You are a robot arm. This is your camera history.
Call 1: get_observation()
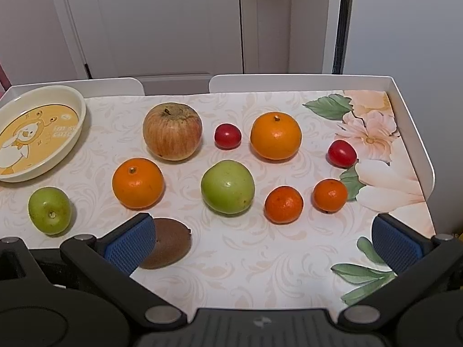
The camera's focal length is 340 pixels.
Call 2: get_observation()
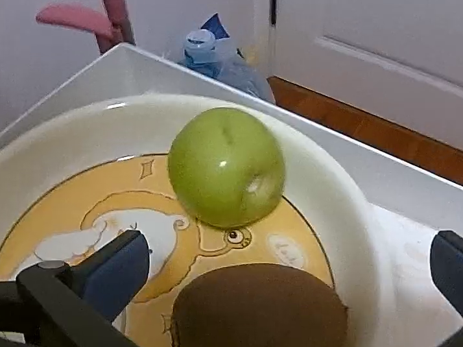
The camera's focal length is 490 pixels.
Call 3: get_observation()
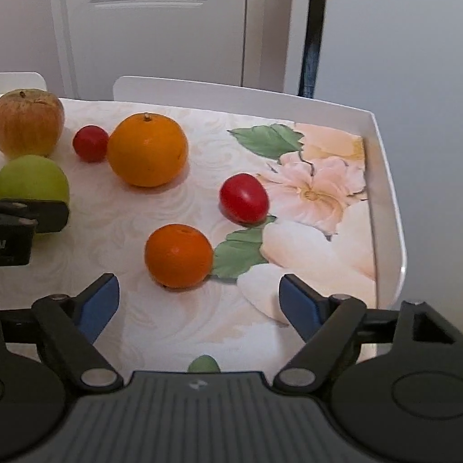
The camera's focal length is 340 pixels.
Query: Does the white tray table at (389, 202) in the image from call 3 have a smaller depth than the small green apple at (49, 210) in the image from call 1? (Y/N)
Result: Y
